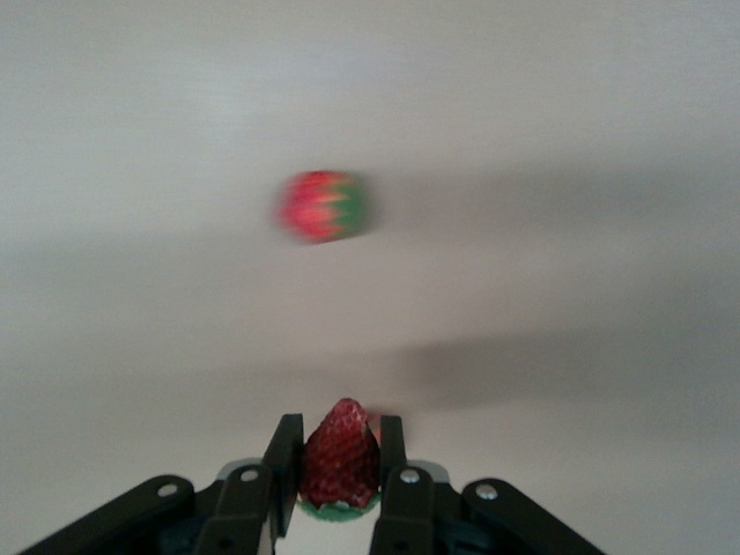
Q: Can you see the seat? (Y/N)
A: N
Q: How far away from the viewer does the red strawberry at x=340, y=456 sit?
A: The camera sees the red strawberry at x=340, y=456 at a depth of 135 mm.
